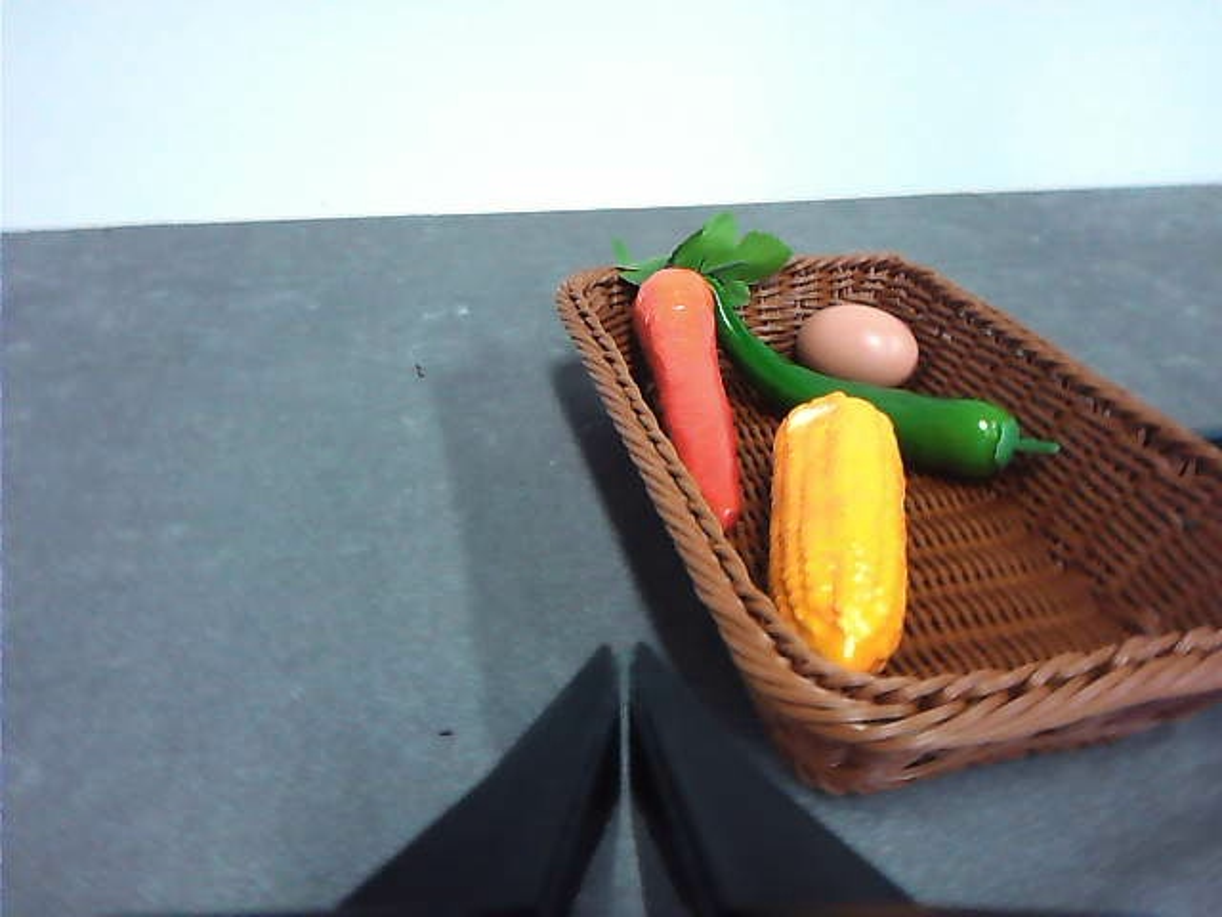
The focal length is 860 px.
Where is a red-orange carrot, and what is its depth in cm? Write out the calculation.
Location: (692, 383)
Opposite edges: (659, 406), (727, 394)
Size in pixels = sqrt((727 - 659)**2 + (406 - 394)**2) = 69 px
Physical size ~ 2.9 cm
Distance = focal length * physical size / size in pixels = 860 * 2.9 / 69 = 36.1 cm
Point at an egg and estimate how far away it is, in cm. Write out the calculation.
Location: (858, 344)
Opposite edges: (799, 331), (917, 354)
Size in pixels = sqrt((917 - 799)**2 + (354 - 331)**2) = 120 px
Physical size ~ 5.7 cm
Distance = focal length * physical size / size in pixels = 860 * 5.7 / 120 = 40.9 cm
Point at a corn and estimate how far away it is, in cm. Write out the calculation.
Location: (839, 530)
Opposite edges: (770, 533), (907, 533)
Size in pixels = 907 - 770 = 137 px
Physical size ~ 4.3 cm
Distance = focal length * physical size / size in pixels = 860 * 4.3 / 137 = 27.0 cm
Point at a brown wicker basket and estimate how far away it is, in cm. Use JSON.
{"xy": [1070, 633], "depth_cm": 29.5}
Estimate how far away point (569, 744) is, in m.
0.09
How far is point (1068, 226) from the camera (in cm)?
73.8
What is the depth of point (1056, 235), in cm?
71.6
